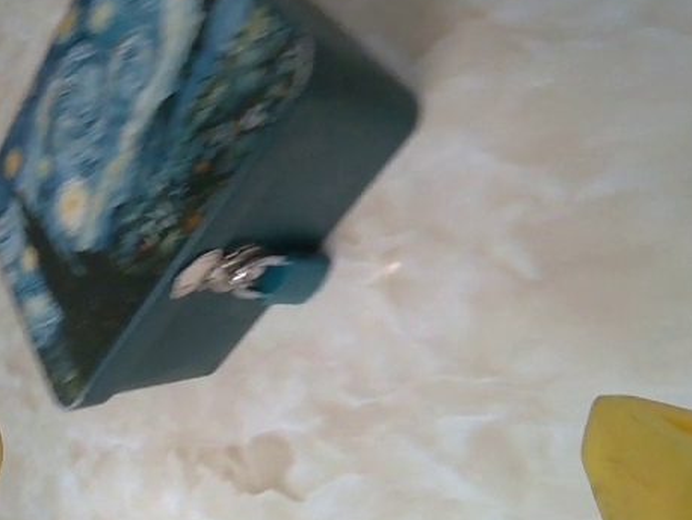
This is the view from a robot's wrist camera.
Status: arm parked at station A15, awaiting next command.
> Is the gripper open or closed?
The gripper looks open.
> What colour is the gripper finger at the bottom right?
It is yellow.
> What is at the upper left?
A box with a painted lid and metal clasp.
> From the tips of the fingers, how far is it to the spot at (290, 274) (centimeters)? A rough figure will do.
Looks like 14cm.
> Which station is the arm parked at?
The arm is parked at station A15.
